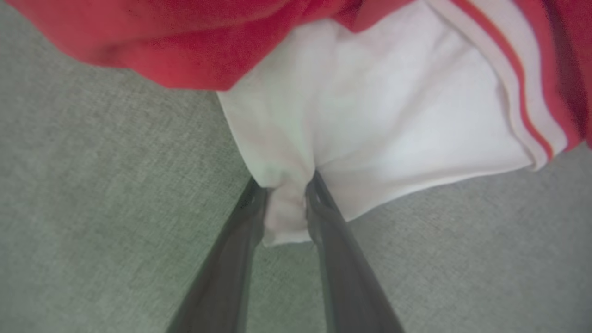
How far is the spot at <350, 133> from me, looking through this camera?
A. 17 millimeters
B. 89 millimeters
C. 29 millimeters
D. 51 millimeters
B
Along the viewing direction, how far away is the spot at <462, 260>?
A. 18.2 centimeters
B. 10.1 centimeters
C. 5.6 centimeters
B
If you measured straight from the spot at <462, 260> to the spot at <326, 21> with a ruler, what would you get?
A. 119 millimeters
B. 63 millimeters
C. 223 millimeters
A
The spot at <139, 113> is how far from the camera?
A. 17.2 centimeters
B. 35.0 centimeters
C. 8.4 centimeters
C
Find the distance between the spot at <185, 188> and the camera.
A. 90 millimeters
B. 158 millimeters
A
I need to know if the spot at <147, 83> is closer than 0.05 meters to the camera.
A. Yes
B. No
B
